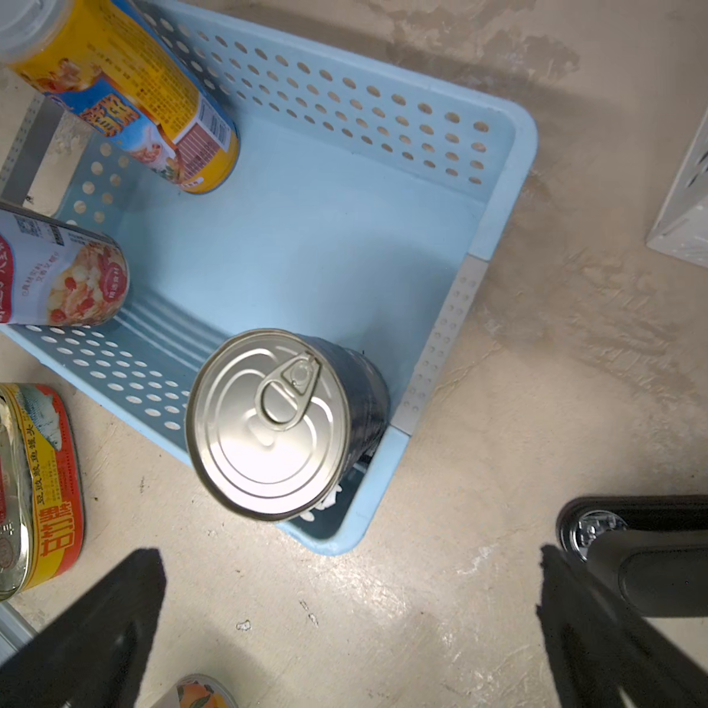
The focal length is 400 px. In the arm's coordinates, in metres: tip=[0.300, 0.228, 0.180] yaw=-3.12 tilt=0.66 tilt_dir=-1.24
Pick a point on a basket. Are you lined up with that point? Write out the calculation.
Basket: pixel (345, 237)
Where the gripper would land if it went straight down: (411, 479)
Error right in the image: about -0.043 m
Error up in the image: about 0.155 m
Image right, in the arm's axes = (cos(yaw), sin(yaw)) = (cos(-3.12), sin(-3.12)) = (-1.000, -0.022)
Image up, in the arm's axes = (-sin(yaw), cos(yaw)) = (0.022, -1.000)
Move = error right * image right + error up * image up = -0.043 * (-1.000, -0.022) + 0.155 * (0.022, -1.000) = (0.046, -0.154) m
New position = tip + move = (0.300, 0.228) + (0.046, -0.154) = (0.346, 0.074) m
Length of the move = sqrt(0.046^2 + (-0.154)^2) = 0.161 m
Lined up (within 0.02 m)? 0.161 >= 0.02, so no
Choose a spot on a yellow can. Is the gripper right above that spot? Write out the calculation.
Yellow can: pixel (19, 497)
Where the gripper would land if it went straight down: (411, 479)
Error right in the image: about -0.278 m
Error up in the image: about -0.018 m
Image right, in the arm's axes = (cos(yaw), sin(yaw)) = (cos(-3.12), sin(-3.12)) = (-1.000, -0.022)
Image up, in the arm's axes = (-sin(yaw), cos(yaw)) = (0.022, -1.000)
Move = error right * image right + error up * image up = -0.278 * (-1.000, -0.022) + (-0.018) * (0.022, -1.000) = (0.278, 0.024) m
New position = tip + move = (0.300, 0.228) + (0.278, 0.024) = (0.578, 0.252) m
Length of the move = sqrt(0.278^2 + 0.024^2) = 0.279 m
Lined up (within 0.02 m)? 0.279 >= 0.02, so no
